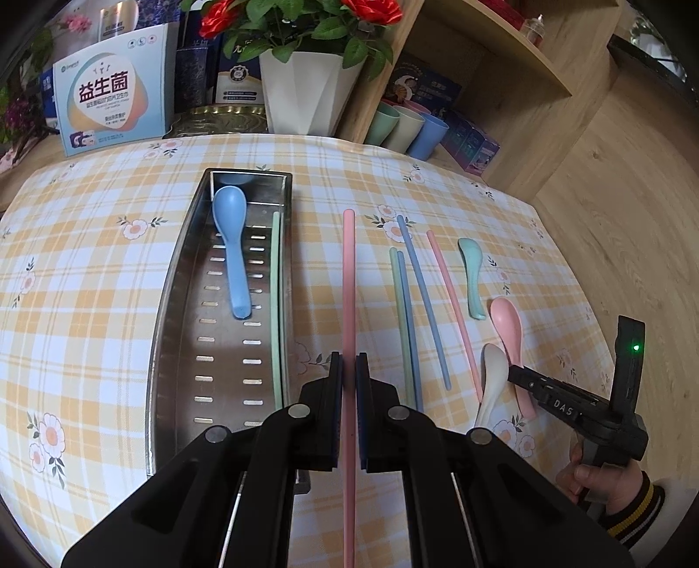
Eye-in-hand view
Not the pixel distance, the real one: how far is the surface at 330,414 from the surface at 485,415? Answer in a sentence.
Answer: The real-world distance between the surface at 330,414 and the surface at 485,415 is approximately 8.3 inches.
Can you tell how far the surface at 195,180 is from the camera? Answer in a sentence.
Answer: Seen from the camera, the surface at 195,180 lies at a depth of 10.9 inches.
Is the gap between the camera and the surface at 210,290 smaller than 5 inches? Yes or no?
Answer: no
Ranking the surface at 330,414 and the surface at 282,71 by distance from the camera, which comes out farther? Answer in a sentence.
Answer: Between the surface at 330,414 and the surface at 282,71, the object deeper in the scene is the surface at 282,71.
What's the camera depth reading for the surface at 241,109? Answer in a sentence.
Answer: The distance between the lens and the surface at 241,109 is 18.3 inches.
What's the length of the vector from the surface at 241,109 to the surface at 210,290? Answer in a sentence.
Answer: The distance of the surface at 241,109 from the surface at 210,290 is about 19.4 inches.
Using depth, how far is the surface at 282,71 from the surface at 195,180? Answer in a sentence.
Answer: Taking depth into account, the surface at 282,71 and the surface at 195,180 are 7.8 inches apart.
